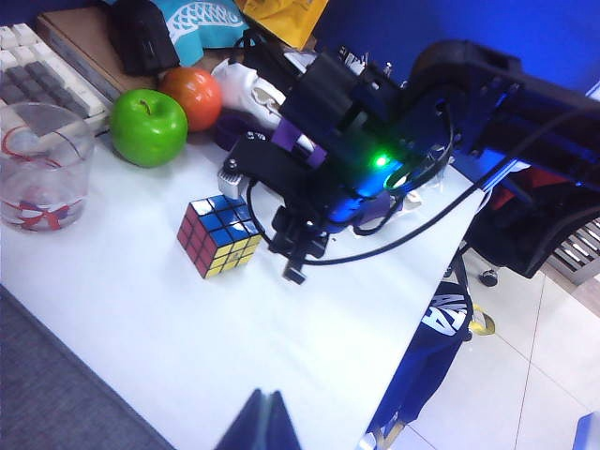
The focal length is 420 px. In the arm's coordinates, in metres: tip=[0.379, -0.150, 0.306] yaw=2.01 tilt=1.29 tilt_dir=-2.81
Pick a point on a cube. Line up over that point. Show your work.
Cube: at (219, 238)
Where the gripper would land: below the image
Gap right in the image ≈ -0.001 m
Gap up in the image ≈ 0.227 m
Image right, in the arm's axes = (cos(yaw), sin(yaw)) = (cos(2.01), sin(2.01)) = (-0.425, 0.905)
Image up, in the arm's axes = (-sin(yaw), cos(yaw)) = (-0.905, -0.425)
Move = gap right × image right + gap up × image up = -0.001 × (-0.425, 0.905) + 0.227 × (-0.905, -0.425) = (-0.205, -0.097) m
Target = tip + move = (0.379, -0.150) + (-0.205, -0.097) = (0.174, -0.247) m
Length of the move = √((-0.205)² + (-0.097)²) = 0.227 m
Lined up already (within 0.02 m)? 0.227 ≥ 0.02, so no
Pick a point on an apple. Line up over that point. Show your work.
Apple: at (148, 122)
Where the gripper would land: below the image
Gap right in the image ≈ -0.097 m
Gap up in the image ≈ 0.339 m
Image right, in the arm's axes = (cos(yaw), sin(yaw)) = (cos(2.01), sin(2.01)) = (-0.425, 0.905)
Image up, in the arm's axes = (-sin(yaw), cos(yaw)) = (-0.905, -0.425)
Move = gap right × image right + gap up × image up = -0.097 × (-0.425, 0.905) + 0.339 × (-0.905, -0.425) = (-0.266, -0.232) m
Target = tip + move = (0.379, -0.150) + (-0.266, -0.232) = (0.113, -0.382) m
Length of the move = √((-0.266)² + (-0.232)²) = 0.353 m
Lined up already (within 0.02 m)? 0.353 ≥ 0.02, so no
